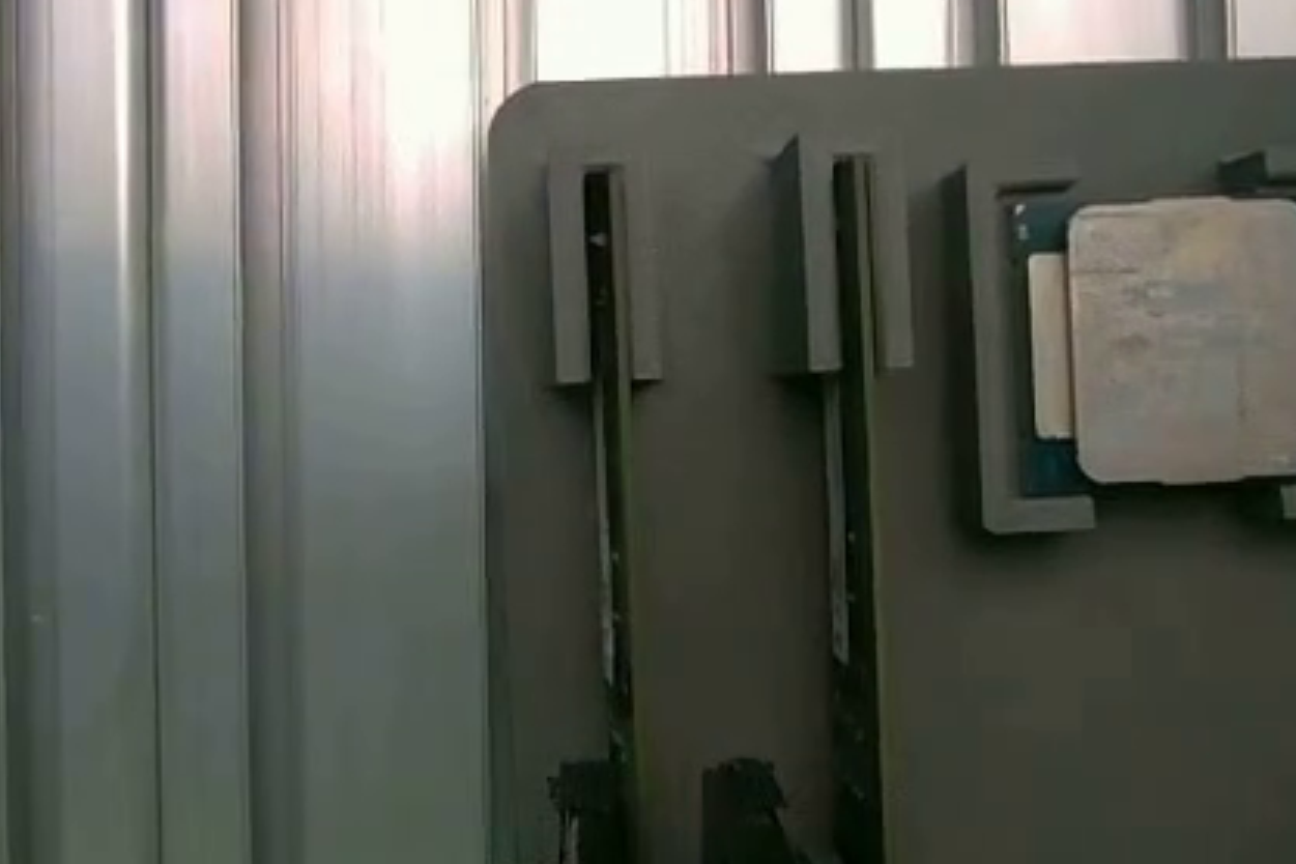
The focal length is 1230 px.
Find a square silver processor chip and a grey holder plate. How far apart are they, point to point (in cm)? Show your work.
Square silver processor chip: pixel (1191, 343), depth ≈ 18.6 cm
Grey holder plate: pixel (1145, 694), depth ≈ 19.8 cm
Offset in the image plane ≈ 5.7 cm
Depth offset = 19.8 − 18.6 = 1.2 cm
Straight-line distance = √(offset in the image plane² + depth offset²) = √(5.7² + 1.2²) = 5.8 cm
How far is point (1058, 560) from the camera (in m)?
0.197
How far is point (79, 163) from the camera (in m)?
0.204
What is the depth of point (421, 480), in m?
0.204
